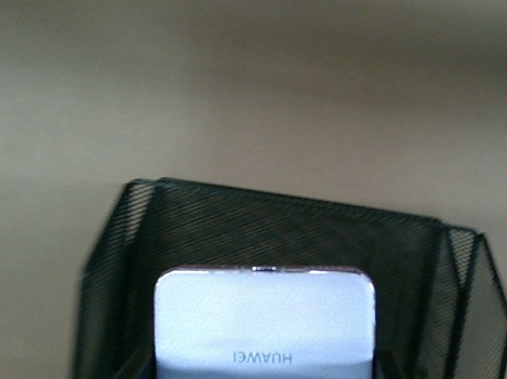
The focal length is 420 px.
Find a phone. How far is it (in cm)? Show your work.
Position in the image: (264, 350)
Opposite edges: (157, 368), (371, 368)
Size in the image = 371 - 157 = 214 px
Real size: about 7.3 cm
Distance = focal length * real size / size in the image = 420 * 7.3 / 214 = 14.3 cm
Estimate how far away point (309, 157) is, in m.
0.352
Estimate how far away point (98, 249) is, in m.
0.232
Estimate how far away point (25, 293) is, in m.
0.338
